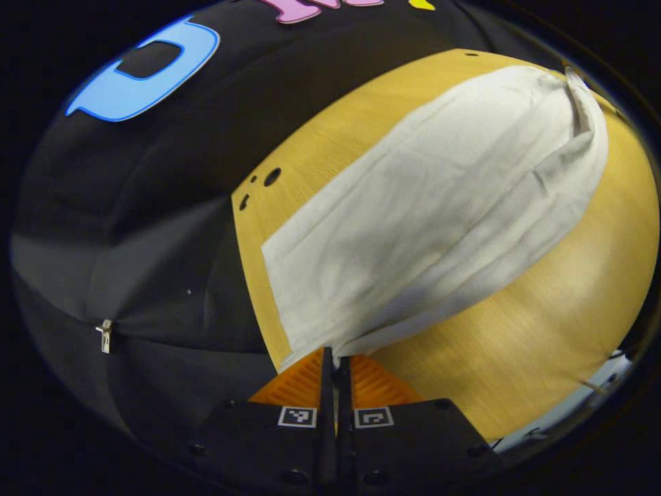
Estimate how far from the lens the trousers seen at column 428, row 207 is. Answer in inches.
7.3 in
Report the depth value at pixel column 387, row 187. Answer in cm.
22.5 cm
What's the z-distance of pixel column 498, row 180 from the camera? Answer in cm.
14.6 cm
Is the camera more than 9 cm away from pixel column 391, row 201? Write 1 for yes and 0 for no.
1
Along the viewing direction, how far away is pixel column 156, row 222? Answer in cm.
45.9 cm
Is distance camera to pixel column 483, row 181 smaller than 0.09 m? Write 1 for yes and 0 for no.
0
